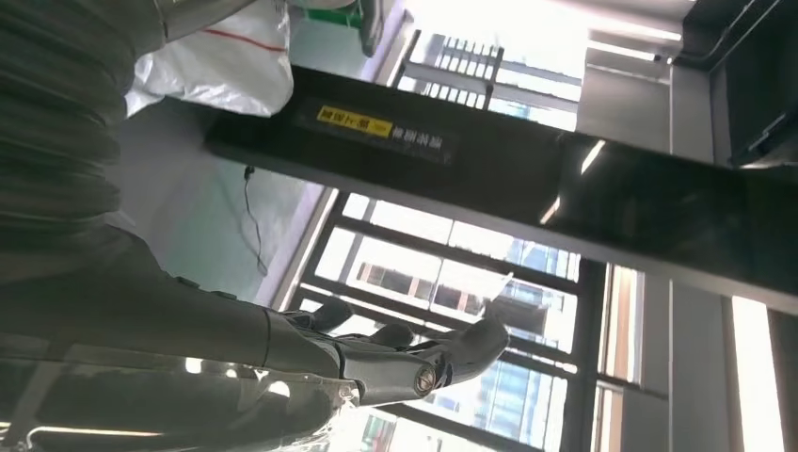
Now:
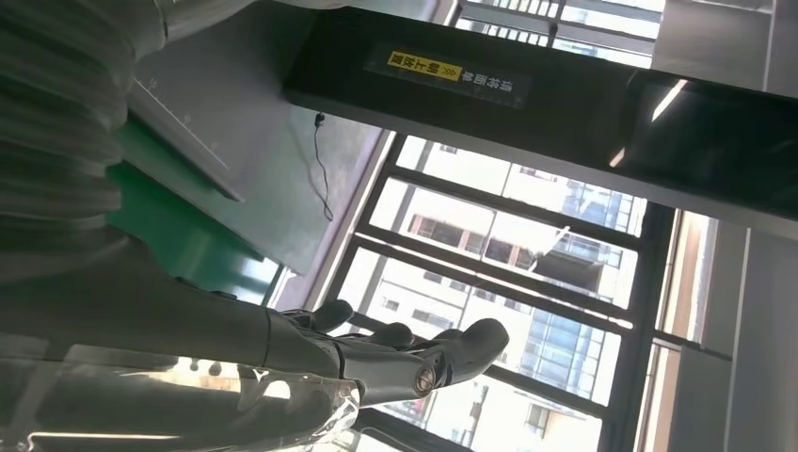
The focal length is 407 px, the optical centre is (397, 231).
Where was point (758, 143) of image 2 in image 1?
[671, 201]
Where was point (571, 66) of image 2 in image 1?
[498, 126]
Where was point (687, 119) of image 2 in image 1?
[607, 177]
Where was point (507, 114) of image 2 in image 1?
[439, 171]
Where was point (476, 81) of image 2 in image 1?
[406, 137]
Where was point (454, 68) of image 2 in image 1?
[385, 124]
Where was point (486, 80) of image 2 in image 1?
[416, 137]
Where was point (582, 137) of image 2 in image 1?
[512, 193]
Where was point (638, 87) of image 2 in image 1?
[562, 145]
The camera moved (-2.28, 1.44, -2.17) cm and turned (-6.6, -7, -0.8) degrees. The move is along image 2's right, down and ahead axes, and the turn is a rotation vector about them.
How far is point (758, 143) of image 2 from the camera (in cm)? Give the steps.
In image 1: (671, 201)
Lens distortion: small
Without the rotation = (671, 201) rotated by (6.6, 7, 0.8) degrees = (756, 152)
Disparity in y = 152 − 143 = 9 px, too small to triangulate
Estimated depth ≈ 45.1 cm
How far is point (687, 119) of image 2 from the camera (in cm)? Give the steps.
In image 1: (607, 177)
Lens distortion: small
Without the rotation = (607, 177) rotated by (6.6, 7, 0.8) degrees = (682, 126)
Disparity in y = 126 − 119 = 7 px, too small to triangulate
Estimated depth ≈ 46.6 cm
